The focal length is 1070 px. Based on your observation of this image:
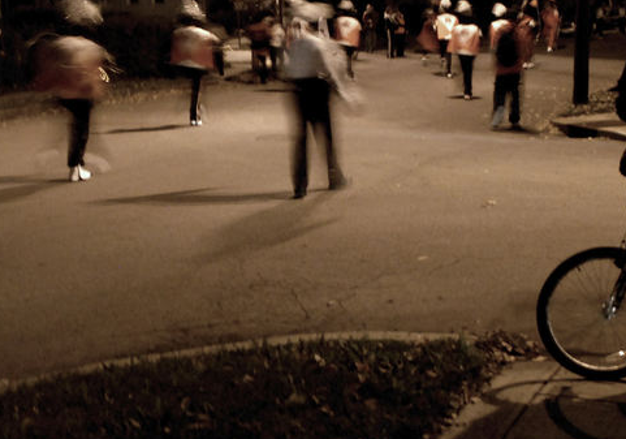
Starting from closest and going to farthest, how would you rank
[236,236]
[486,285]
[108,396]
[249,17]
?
[108,396], [486,285], [236,236], [249,17]

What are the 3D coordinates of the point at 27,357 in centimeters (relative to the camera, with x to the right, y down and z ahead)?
(-171, 83, 644)

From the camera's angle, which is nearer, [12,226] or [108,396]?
[108,396]

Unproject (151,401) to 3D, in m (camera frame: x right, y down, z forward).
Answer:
(-0.80, 0.90, 5.32)

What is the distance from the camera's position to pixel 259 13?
93.9ft

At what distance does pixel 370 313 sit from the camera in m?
7.04

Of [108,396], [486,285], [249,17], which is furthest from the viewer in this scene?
[249,17]

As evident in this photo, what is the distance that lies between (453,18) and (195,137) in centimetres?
1064

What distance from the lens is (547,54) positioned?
3422 cm

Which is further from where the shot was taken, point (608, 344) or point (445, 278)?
point (445, 278)

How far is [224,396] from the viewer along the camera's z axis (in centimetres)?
534

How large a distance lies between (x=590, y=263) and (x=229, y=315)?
8.33ft

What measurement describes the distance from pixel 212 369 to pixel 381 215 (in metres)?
4.37

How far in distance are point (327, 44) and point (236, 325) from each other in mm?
4442

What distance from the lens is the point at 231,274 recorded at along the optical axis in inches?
317

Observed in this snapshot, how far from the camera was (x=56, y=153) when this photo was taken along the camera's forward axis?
13704 mm

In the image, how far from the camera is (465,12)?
900 inches

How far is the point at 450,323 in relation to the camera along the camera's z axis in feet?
22.1

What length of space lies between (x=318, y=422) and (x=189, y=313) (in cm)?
235

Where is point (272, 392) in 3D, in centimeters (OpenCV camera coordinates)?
(-20, 86, 537)

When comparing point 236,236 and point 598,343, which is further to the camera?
point 236,236

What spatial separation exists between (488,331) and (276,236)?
119 inches

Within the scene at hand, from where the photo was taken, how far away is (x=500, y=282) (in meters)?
7.59
